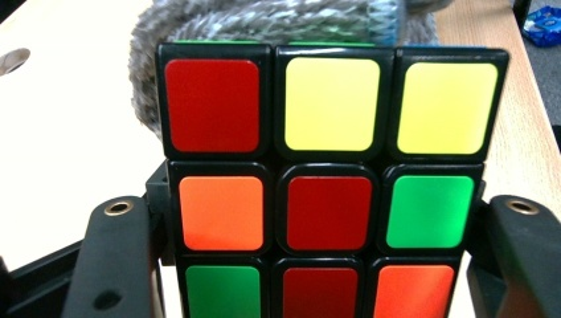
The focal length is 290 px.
Operator: nearer the camera? the spot at (13, 206) or the spot at (287, 288)
Robot: the spot at (287, 288)
Operator: how far away is the spot at (27, 158) from the camera in this shot
Robot: 0.244 meters
Operator: Which is further into the scene, the spot at (241, 151) or the spot at (553, 142)?
Robot: the spot at (553, 142)
Operator: Estimate the camera's range to the spot at (437, 278).
Robot: 0.071 meters
Operator: Between the spot at (27, 158) and the spot at (241, 151), how far is it?
Robot: 0.275 meters
Operator: Range to the spot at (365, 106)?
Robot: 0.060 meters
